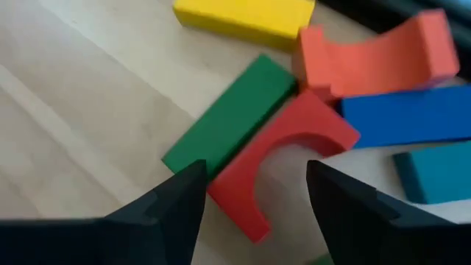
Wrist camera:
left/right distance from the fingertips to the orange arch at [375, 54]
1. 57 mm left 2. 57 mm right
2.

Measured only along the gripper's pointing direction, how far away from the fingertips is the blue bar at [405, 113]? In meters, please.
0.012 m

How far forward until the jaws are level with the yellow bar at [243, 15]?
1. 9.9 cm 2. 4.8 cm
2.

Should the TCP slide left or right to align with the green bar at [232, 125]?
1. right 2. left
2.

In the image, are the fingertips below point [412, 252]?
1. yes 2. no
2.

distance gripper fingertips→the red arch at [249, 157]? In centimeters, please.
1.3 cm

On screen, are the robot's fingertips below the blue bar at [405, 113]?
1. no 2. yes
2.

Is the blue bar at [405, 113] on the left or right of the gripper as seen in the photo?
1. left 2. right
2.

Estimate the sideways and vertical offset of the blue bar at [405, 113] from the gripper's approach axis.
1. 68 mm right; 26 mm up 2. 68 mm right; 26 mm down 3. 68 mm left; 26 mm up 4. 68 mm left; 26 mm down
1.

